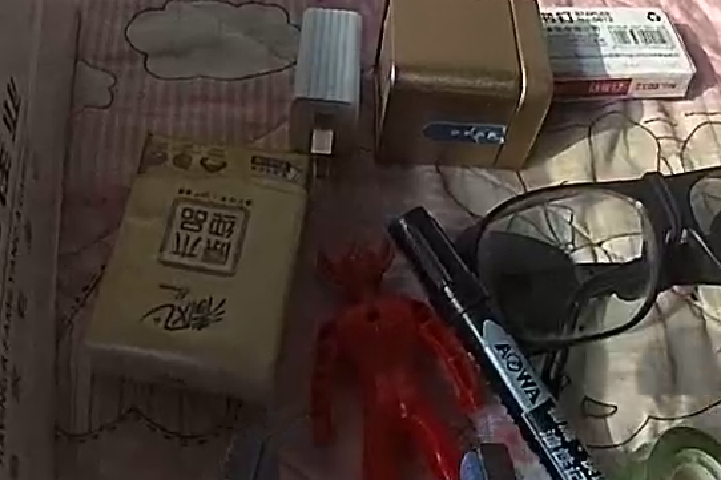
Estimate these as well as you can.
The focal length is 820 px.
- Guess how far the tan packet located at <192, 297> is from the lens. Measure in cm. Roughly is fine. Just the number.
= 22
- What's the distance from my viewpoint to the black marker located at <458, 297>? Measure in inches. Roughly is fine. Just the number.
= 9
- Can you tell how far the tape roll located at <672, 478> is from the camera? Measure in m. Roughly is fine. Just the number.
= 0.22
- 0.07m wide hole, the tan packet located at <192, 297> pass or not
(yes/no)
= Yes
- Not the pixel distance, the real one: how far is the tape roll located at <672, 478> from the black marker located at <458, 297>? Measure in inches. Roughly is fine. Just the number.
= 3
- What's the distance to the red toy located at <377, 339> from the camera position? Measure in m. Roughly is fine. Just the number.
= 0.24
